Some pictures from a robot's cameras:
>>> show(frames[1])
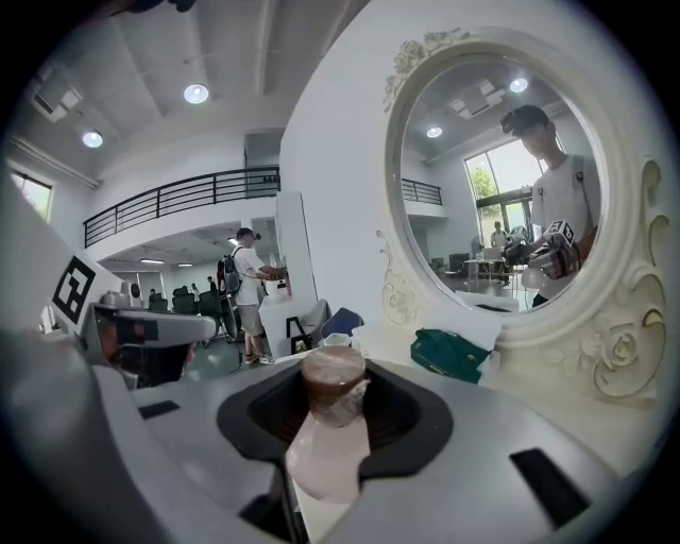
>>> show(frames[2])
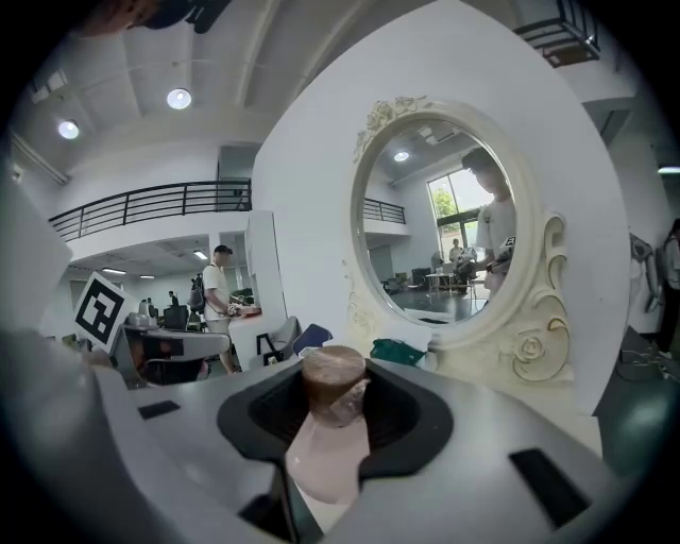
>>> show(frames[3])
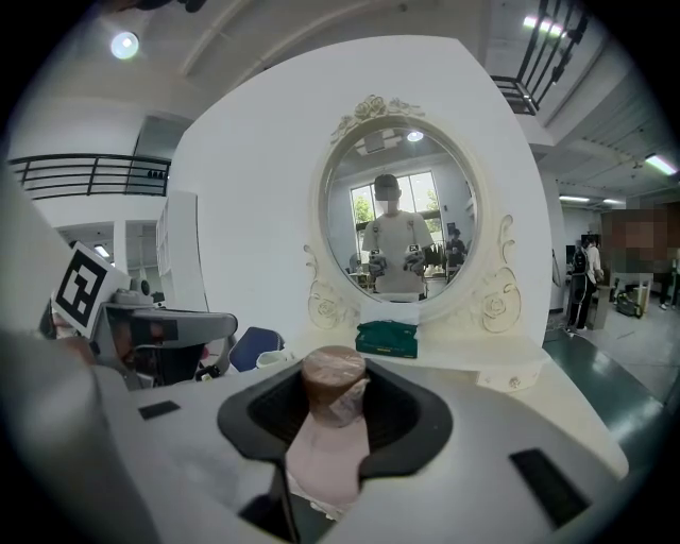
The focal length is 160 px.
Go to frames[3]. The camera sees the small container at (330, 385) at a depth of 0.07 meters.
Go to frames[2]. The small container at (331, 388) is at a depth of 0.07 meters.
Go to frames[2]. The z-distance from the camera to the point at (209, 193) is 2.78 meters.
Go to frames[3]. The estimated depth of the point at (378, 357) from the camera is 0.37 meters.
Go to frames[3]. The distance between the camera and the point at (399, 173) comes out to 0.40 meters.
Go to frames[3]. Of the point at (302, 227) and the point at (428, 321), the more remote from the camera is the point at (302, 227).
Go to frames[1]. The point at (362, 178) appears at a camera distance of 0.51 meters.
